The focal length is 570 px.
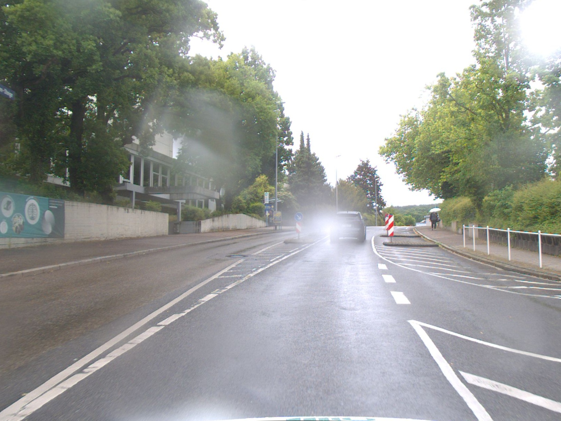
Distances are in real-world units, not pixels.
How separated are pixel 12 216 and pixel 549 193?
62.3 ft

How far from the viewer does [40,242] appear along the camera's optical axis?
20.9m

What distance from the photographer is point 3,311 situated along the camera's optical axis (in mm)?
8592

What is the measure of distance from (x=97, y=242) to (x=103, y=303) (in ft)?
53.4

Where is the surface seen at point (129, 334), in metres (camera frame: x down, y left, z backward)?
(1.47, 1.88, -7.15)

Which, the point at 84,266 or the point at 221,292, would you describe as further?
the point at 84,266

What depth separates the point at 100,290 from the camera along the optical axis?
424 inches

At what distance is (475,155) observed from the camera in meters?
27.7

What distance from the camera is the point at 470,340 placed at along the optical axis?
6953 mm

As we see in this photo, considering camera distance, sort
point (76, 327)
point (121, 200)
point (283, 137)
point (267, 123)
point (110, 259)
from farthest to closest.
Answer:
point (283, 137) > point (267, 123) > point (121, 200) > point (110, 259) > point (76, 327)

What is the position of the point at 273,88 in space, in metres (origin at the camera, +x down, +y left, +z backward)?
(-10.23, 0.60, -50.01)

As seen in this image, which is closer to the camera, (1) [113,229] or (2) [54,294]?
(2) [54,294]

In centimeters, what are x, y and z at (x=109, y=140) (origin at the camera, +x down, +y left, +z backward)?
(-304, 781, -2618)

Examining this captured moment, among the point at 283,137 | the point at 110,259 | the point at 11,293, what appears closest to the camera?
the point at 11,293

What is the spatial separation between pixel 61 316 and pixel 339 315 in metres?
4.03

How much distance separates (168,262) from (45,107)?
7195 millimetres

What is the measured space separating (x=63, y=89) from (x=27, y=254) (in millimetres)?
5826

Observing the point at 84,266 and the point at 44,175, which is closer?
the point at 84,266

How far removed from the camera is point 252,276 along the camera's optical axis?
13.4 metres

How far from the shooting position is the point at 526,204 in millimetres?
22168

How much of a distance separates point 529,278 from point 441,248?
11827 mm

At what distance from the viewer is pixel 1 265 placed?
1443 cm

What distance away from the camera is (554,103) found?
20.0 m
